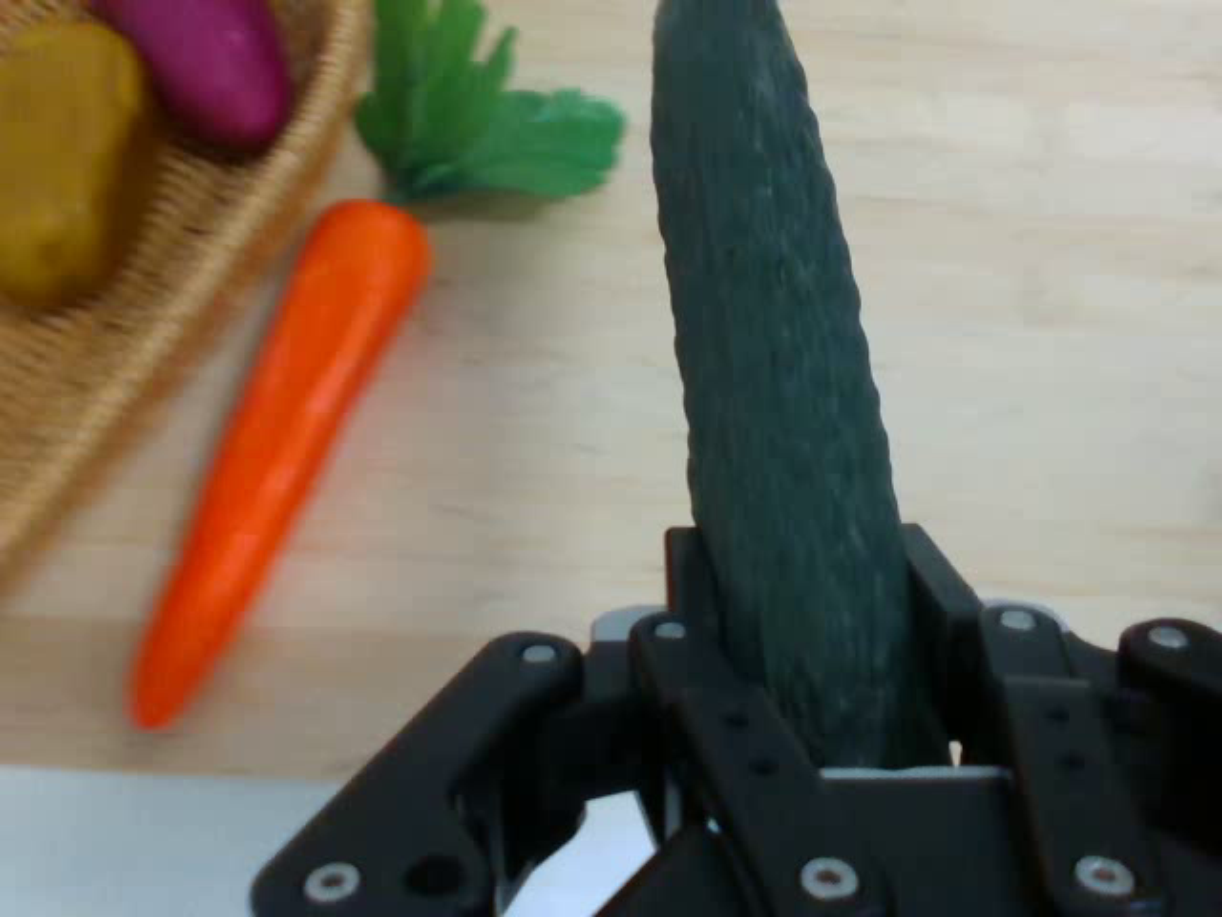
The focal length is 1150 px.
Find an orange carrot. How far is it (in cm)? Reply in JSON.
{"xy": [277, 461], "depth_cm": 35.5}
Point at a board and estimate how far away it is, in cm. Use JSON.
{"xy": [1070, 285], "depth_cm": 42.5}
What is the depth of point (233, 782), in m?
0.345
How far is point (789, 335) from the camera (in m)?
0.176
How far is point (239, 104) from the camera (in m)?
0.374
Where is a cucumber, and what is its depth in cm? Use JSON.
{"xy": [774, 383], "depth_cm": 17.3}
